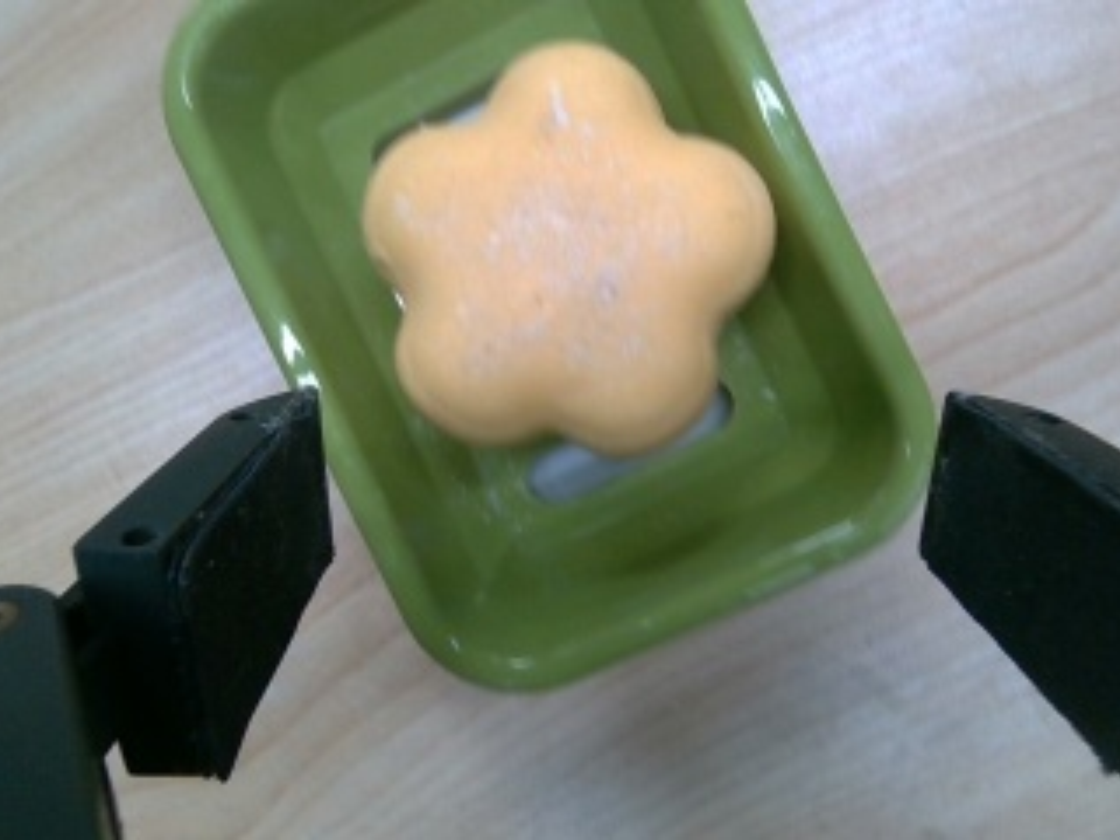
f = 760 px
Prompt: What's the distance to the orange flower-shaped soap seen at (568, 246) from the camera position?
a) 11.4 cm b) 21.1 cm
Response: a

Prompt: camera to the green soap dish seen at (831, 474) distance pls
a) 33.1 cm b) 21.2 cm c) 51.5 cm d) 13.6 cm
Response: d

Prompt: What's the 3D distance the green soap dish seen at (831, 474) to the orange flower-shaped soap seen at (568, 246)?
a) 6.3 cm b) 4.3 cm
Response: a

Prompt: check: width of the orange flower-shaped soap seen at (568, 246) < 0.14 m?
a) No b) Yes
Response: b

